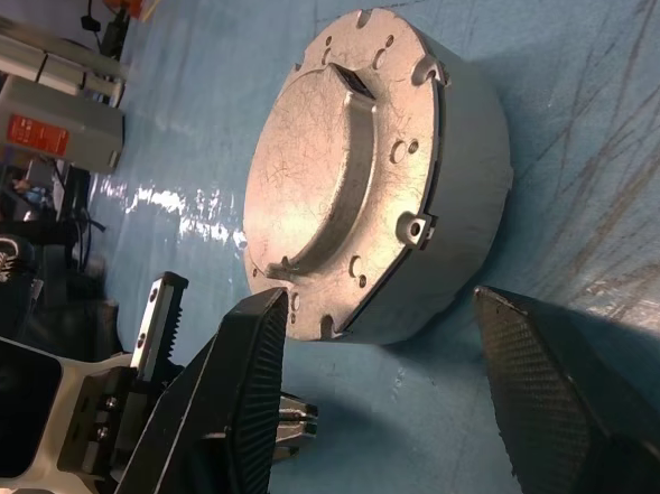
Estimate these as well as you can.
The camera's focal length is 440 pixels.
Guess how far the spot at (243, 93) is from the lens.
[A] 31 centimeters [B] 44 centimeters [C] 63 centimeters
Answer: A
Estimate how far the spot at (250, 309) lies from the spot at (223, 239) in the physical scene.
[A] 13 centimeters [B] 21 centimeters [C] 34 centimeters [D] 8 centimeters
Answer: B
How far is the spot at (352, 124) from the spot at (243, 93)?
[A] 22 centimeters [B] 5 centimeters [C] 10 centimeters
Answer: A
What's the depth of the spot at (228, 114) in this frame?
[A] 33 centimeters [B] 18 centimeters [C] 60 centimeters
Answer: A
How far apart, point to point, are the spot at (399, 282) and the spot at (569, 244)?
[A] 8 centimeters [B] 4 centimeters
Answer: B
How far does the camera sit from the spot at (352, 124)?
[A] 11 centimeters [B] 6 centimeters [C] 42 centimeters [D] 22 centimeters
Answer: A
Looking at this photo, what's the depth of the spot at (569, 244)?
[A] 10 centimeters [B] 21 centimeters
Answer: A
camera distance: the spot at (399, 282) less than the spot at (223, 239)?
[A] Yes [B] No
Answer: A
